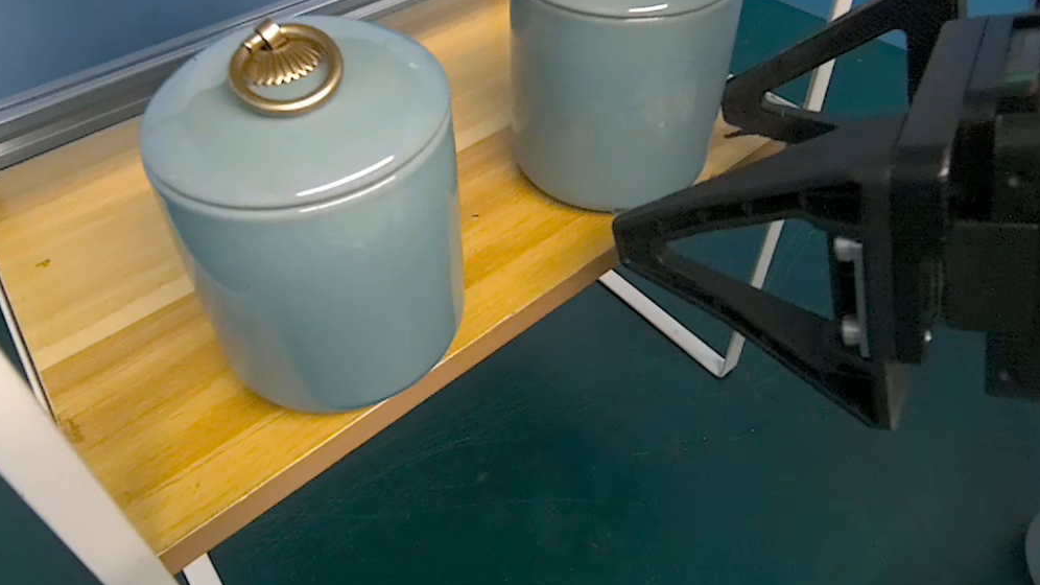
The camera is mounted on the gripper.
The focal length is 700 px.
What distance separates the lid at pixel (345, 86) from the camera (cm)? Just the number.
15.4
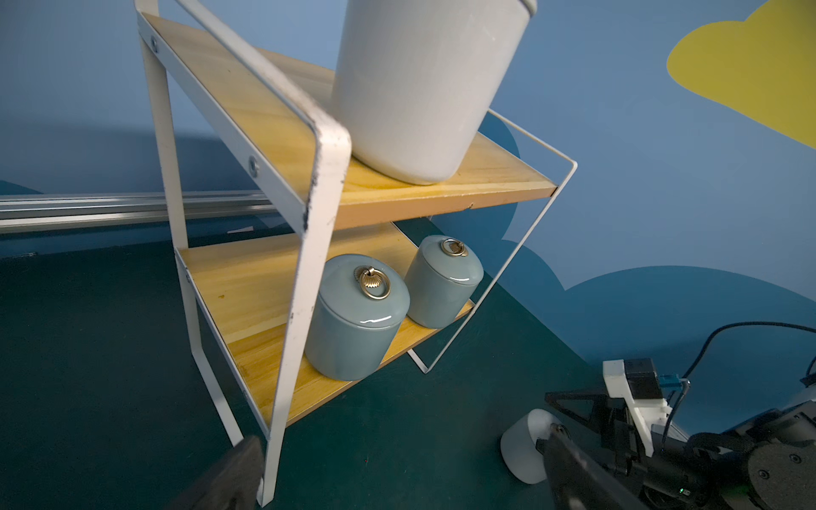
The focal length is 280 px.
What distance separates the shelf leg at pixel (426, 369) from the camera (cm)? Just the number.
48.0
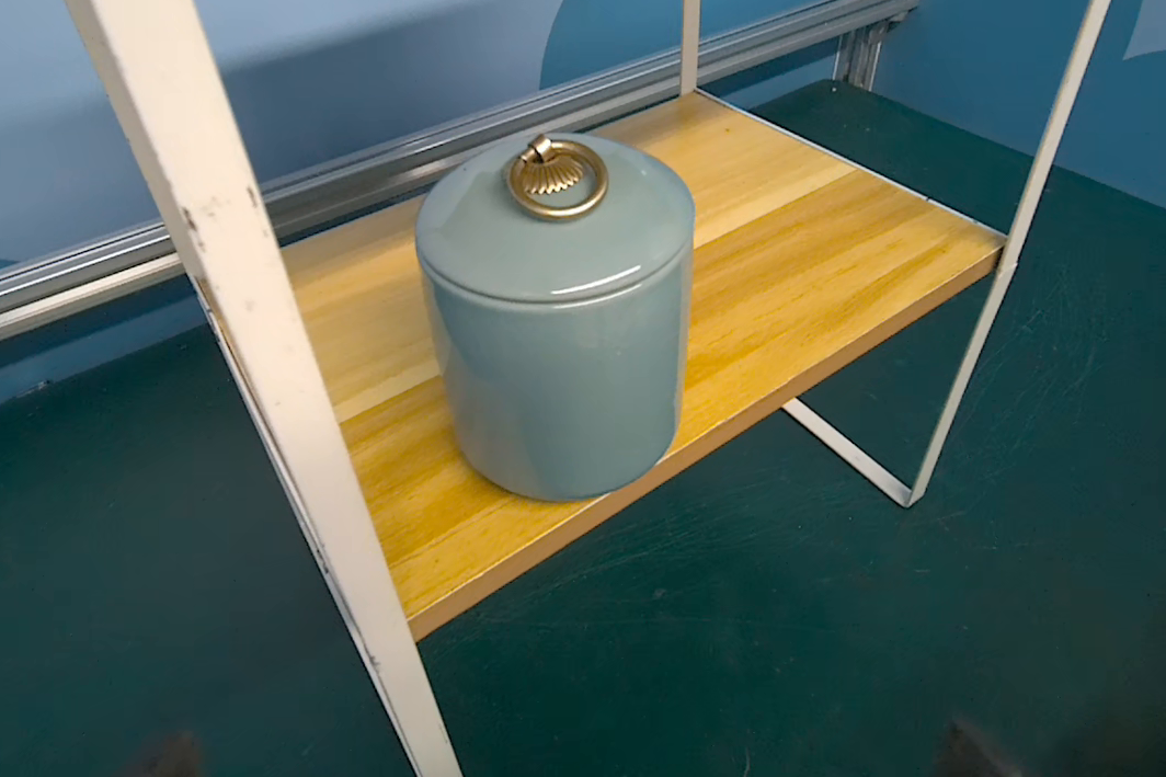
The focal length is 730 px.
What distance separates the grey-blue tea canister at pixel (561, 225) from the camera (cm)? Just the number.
17.4
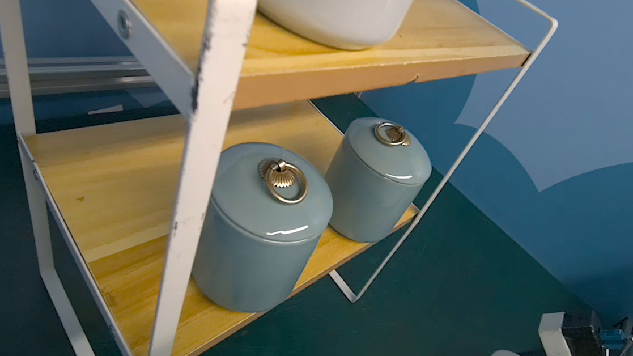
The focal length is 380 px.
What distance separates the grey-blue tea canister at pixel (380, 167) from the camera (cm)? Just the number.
27.4
